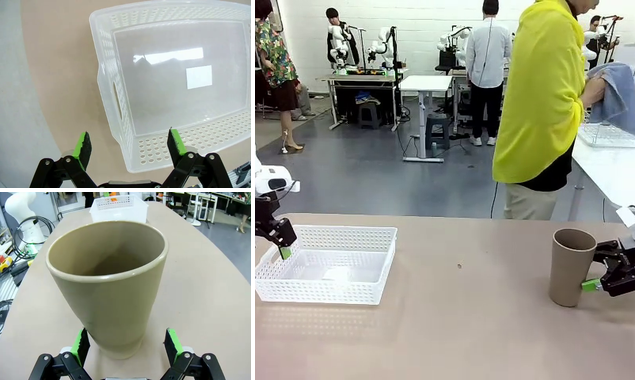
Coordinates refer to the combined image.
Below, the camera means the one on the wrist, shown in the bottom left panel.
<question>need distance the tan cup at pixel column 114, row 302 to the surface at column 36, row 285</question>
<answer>31.7 centimetres.</answer>
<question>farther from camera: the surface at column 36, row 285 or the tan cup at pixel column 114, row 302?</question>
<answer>The surface at column 36, row 285.</answer>
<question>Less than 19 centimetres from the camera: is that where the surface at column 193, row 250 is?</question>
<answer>No.</answer>
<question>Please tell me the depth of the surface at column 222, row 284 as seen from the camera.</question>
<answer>26.8 centimetres.</answer>
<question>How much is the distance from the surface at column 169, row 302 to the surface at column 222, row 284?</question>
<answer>14.2 centimetres.</answer>
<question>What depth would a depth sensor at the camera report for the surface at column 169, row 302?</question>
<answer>24.8 centimetres.</answer>
